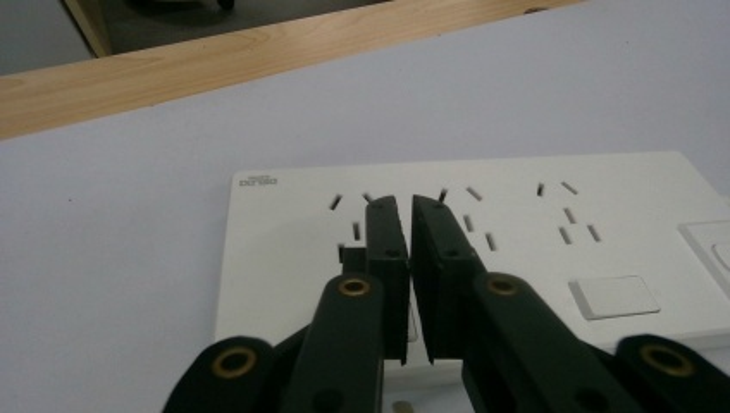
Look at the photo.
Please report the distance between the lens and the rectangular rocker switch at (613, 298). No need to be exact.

About 0.13 meters.

